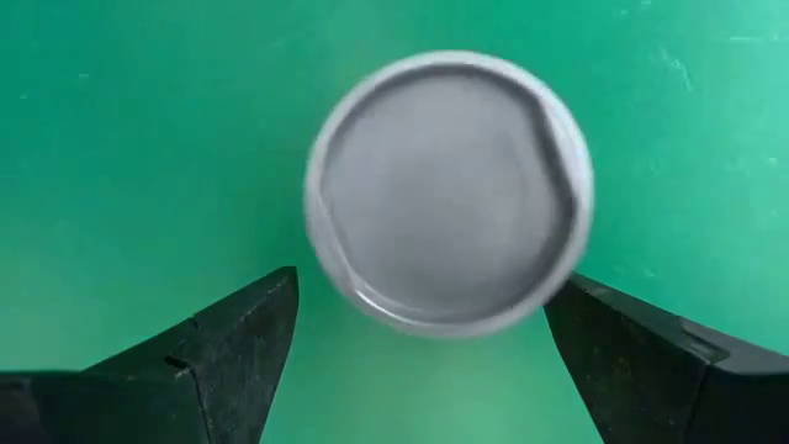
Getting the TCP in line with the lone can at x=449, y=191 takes 0 cm to the right and 3 cm up.
